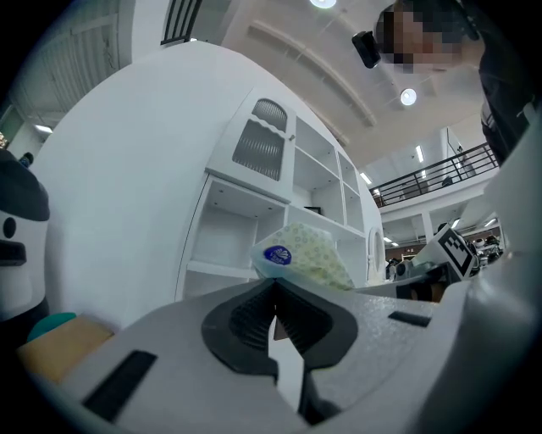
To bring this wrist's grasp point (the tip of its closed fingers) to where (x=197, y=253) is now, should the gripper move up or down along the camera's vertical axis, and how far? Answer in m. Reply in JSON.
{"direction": "down", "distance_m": 0.096}

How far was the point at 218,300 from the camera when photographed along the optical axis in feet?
0.22

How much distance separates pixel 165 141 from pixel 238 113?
1.233 feet

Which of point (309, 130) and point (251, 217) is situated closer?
point (251, 217)

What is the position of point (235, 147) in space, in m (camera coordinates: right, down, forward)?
(-0.118, -0.227, 0.379)

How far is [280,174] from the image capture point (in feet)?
1.49

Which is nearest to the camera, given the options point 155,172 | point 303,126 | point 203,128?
point 155,172

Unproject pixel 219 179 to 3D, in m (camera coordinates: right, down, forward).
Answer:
(-0.150, -0.108, 0.346)

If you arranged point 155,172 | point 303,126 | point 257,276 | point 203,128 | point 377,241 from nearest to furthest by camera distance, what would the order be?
point 257,276, point 155,172, point 203,128, point 303,126, point 377,241

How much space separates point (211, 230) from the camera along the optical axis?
0.52 m

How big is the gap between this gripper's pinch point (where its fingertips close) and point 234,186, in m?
0.32

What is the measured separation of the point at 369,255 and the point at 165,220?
180.0cm

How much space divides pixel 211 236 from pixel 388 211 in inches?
158.46

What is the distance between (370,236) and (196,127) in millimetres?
1938

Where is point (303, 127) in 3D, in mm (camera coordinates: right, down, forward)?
(207, -583, 726)

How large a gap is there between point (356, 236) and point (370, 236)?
0.90m

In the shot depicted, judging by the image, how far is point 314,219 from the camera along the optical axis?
56.5cm

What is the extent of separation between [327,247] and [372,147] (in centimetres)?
519.1

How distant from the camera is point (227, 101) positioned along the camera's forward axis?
0.69 m

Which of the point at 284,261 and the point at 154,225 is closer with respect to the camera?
the point at 284,261

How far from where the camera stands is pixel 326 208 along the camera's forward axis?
0.77 m

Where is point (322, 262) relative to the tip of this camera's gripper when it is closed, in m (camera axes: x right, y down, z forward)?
(0.040, -0.010, 0.004)

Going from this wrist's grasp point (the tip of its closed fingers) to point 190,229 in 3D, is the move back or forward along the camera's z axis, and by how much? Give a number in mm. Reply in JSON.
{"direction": "forward", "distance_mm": 170}

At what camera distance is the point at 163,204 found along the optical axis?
1.375ft

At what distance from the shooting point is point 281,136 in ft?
1.69

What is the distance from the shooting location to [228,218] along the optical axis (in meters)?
0.57

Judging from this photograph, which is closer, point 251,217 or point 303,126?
point 251,217
